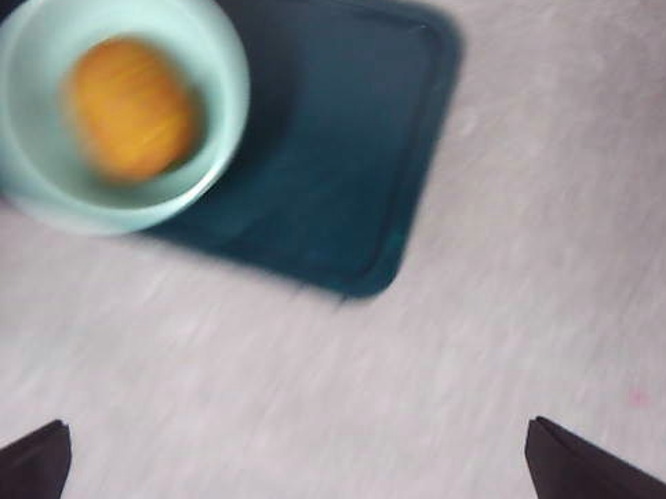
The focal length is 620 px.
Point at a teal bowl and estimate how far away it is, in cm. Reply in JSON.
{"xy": [13, 115], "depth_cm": 30.4}
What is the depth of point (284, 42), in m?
0.34
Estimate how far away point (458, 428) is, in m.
0.33
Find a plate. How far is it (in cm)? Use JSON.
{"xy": [356, 170], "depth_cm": 33.8}
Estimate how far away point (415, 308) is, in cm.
33.6
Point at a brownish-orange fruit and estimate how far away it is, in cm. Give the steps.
Location: (128, 108)
Edge pixels: (99, 43), (163, 171)
Apparent size = √((163 - 99)² + (171 - 43)²) = 143 px
Physical size ≈ 7.0 cm
Depth = focal length × physical size / apparent size = 620 × 7.0 / 143 = 30.3 cm
